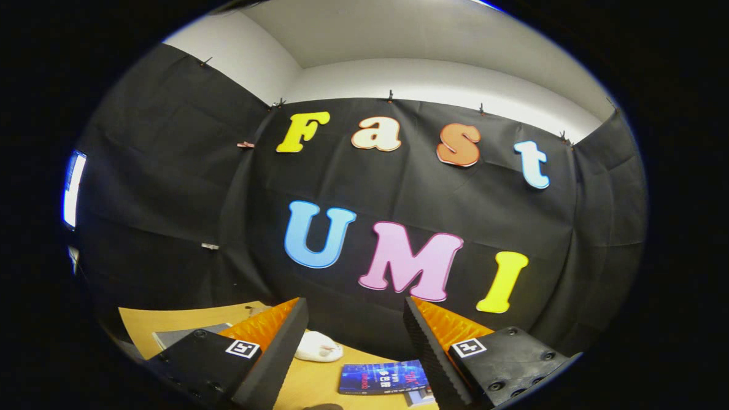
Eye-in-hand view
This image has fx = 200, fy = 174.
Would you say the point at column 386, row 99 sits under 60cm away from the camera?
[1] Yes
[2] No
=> 2
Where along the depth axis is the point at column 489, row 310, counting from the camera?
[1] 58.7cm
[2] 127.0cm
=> 1
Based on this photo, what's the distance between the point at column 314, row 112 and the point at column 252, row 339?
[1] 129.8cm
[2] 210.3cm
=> 1
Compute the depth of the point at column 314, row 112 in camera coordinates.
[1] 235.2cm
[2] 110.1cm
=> 2
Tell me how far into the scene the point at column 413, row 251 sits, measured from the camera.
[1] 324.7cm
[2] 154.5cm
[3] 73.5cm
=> 3
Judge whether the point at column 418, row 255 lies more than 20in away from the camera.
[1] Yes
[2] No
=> 1
